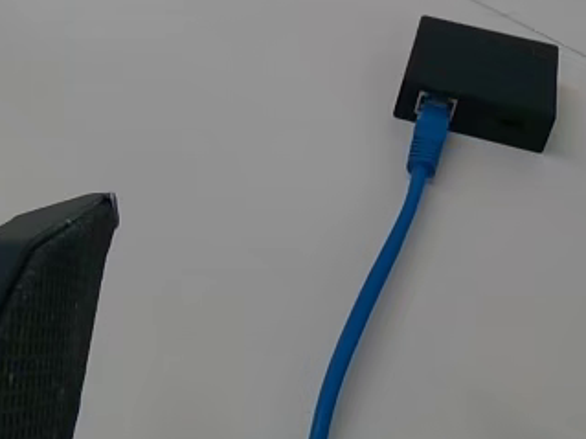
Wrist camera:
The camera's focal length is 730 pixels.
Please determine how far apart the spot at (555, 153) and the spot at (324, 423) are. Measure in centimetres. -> 14.3
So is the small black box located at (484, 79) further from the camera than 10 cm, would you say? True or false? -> true
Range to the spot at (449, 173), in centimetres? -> 25.4
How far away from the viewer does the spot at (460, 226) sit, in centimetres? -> 23.7
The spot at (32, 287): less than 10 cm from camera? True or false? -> true
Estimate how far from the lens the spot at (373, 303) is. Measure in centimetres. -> 20.8
